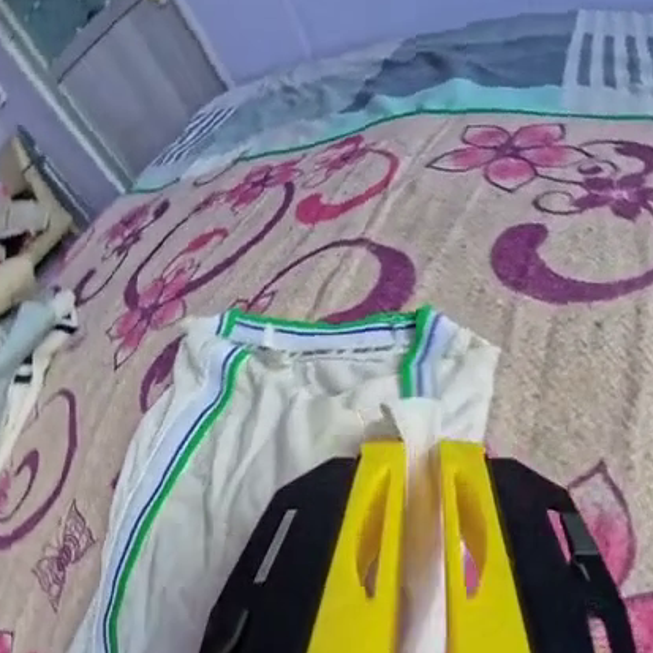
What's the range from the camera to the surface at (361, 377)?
Looks like 0.241 metres.

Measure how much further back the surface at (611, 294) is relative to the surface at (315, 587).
Approximately 0.140 metres.

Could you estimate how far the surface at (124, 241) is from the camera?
The surface at (124, 241) sits about 0.681 metres away.

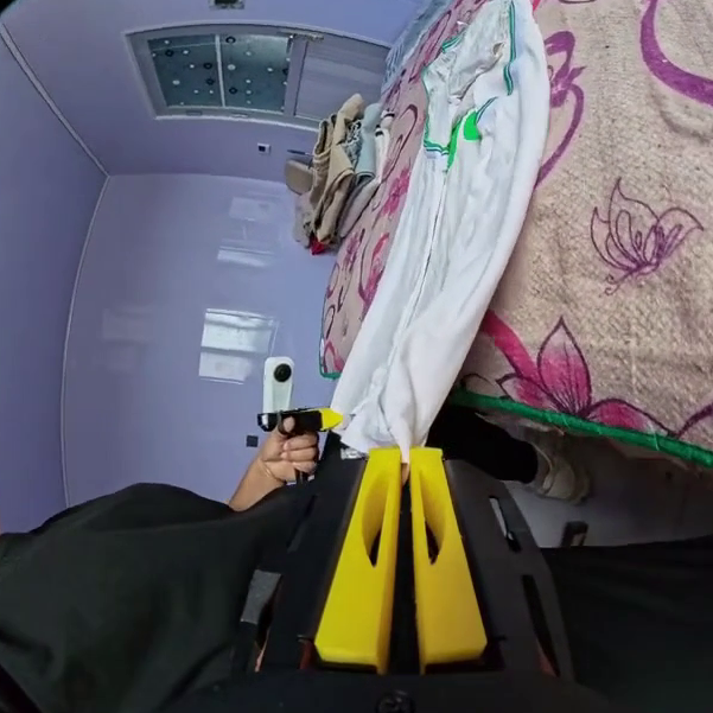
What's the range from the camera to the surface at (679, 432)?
Looks like 0.112 metres.

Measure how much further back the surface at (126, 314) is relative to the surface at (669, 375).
Approximately 2.392 metres.

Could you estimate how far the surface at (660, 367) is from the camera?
The surface at (660, 367) sits about 0.116 metres away.

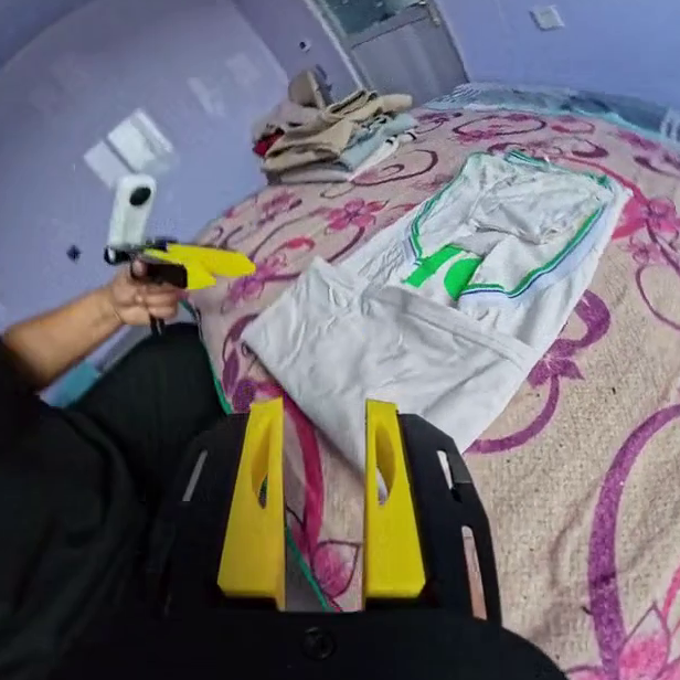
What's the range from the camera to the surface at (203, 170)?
Looks like 2.146 metres.

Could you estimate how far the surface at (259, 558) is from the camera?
The surface at (259, 558) sits about 0.055 metres away.

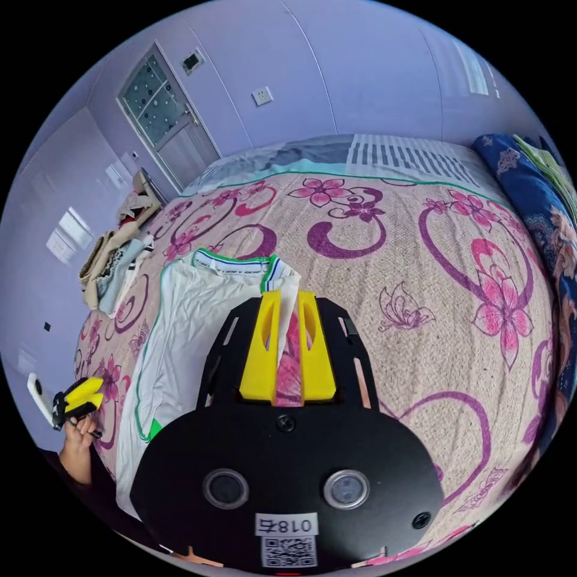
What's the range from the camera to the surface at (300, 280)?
Looks like 0.215 metres.

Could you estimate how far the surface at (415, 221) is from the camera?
The surface at (415, 221) sits about 0.207 metres away.

